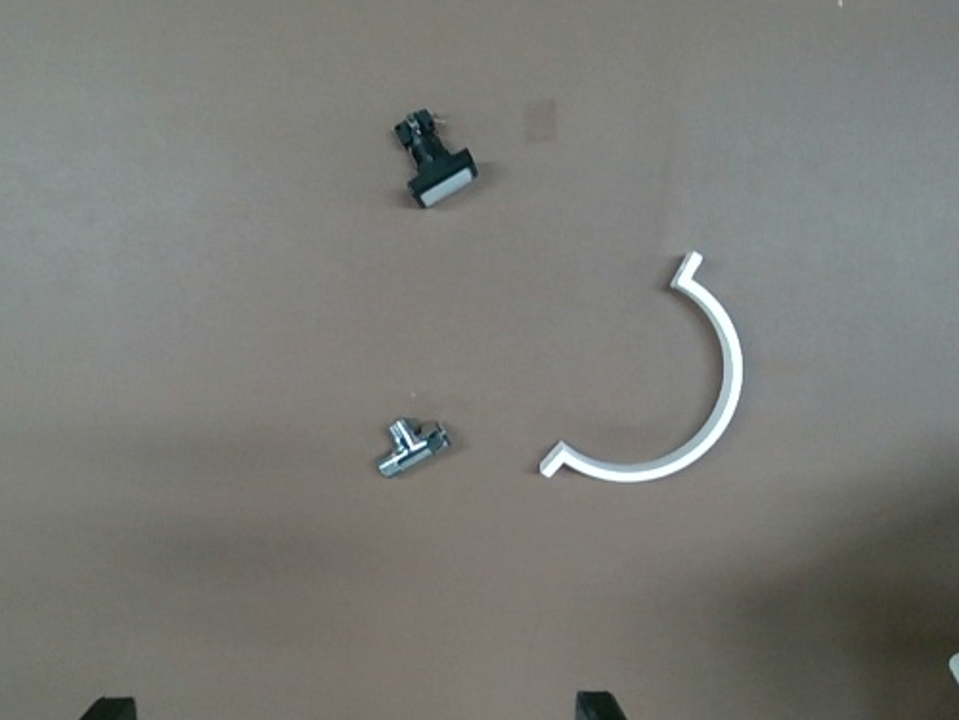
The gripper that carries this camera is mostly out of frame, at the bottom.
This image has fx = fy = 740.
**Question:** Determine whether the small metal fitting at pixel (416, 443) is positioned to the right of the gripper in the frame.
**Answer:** Yep.

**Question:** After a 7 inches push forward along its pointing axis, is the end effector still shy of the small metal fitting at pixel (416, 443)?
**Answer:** Yep.

